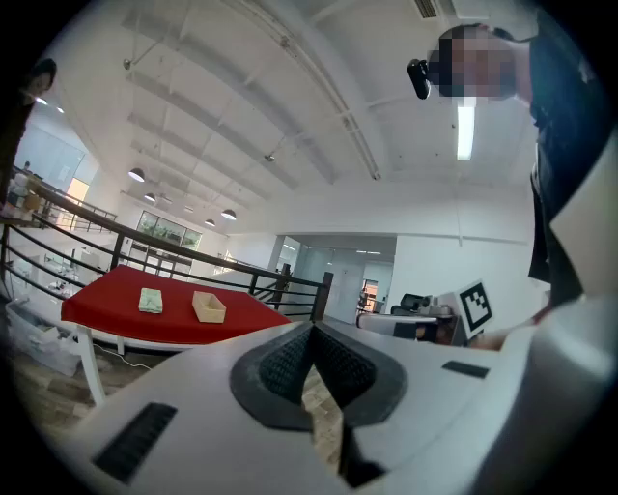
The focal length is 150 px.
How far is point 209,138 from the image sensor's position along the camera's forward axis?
3.022 meters

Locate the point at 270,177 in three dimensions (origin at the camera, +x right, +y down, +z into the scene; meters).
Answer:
(-1.311, -2.285, 4.369)

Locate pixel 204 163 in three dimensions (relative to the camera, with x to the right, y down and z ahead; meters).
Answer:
(-3.703, -2.901, 3.948)

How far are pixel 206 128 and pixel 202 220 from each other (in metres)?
4.711

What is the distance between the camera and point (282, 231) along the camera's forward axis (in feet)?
14.197

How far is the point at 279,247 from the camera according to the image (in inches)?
196.54

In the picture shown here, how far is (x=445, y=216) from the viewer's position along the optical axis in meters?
1.867

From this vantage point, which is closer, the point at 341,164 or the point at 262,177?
the point at 341,164

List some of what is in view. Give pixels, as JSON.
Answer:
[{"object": "container", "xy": [210, 308]}, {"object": "packet", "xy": [151, 301]}]

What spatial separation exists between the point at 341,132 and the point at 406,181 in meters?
1.598

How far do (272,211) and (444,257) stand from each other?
16.256 feet

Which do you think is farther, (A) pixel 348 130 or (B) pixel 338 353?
(A) pixel 348 130

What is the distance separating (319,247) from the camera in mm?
5894

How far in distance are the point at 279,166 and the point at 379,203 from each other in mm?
3009

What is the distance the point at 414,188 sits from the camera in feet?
7.687

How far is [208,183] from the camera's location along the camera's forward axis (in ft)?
16.343

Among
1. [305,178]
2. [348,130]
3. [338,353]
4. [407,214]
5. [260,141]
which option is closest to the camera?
[338,353]

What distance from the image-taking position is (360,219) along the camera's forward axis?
287.6 cm
